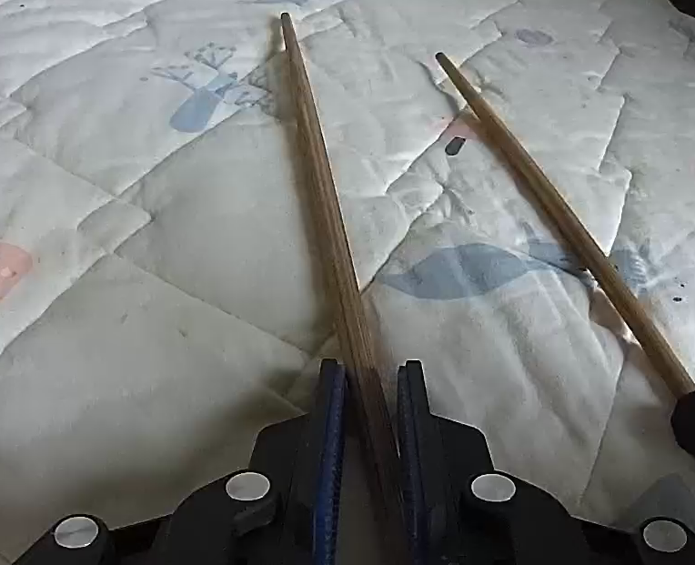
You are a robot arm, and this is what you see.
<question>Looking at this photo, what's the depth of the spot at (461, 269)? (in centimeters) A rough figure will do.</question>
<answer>Approximately 16 cm.</answer>
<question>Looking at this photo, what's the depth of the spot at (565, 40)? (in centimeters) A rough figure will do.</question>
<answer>Approximately 30 cm.</answer>
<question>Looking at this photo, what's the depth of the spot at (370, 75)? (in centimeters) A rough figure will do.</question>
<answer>Approximately 22 cm.</answer>
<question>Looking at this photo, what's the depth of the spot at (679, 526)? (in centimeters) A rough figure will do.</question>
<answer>Approximately 7 cm.</answer>
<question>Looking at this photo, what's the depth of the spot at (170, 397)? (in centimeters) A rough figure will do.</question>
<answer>Approximately 12 cm.</answer>
